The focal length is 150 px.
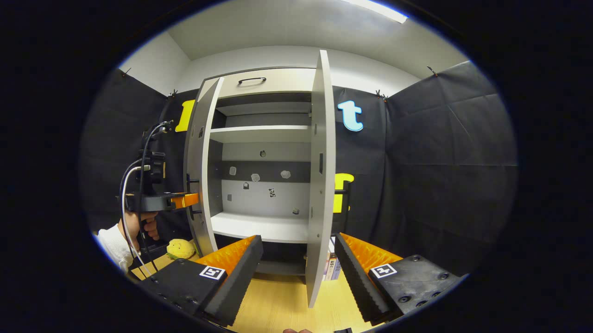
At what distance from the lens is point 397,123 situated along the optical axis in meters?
0.829

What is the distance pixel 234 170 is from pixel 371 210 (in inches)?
37.41

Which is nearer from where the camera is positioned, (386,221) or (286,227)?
(286,227)

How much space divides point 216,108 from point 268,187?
530mm

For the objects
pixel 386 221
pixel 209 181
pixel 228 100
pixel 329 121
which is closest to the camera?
pixel 329 121

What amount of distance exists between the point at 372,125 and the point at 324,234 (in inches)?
40.31

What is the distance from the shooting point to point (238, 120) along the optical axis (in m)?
0.719

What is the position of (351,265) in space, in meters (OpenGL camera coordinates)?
(0.040, -0.081, -0.083)

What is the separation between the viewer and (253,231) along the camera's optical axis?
556 mm

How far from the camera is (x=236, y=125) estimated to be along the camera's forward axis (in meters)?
0.719

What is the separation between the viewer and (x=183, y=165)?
16.58 inches

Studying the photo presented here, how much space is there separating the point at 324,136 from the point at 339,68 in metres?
1.267

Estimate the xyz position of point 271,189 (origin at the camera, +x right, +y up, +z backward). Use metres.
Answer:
(-0.136, -0.119, -0.769)

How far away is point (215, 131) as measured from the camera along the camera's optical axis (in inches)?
18.56

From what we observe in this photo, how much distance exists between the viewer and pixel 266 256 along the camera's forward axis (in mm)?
664

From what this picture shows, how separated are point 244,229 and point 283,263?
302 mm

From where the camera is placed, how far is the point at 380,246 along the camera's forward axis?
83.1cm

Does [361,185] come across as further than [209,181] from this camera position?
Yes

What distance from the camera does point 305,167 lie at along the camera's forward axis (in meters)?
0.769

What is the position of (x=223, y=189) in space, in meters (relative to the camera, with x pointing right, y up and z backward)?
(-0.418, -0.126, -0.752)

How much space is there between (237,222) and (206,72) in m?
1.474

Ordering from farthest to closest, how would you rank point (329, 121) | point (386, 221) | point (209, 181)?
1. point (386, 221)
2. point (209, 181)
3. point (329, 121)
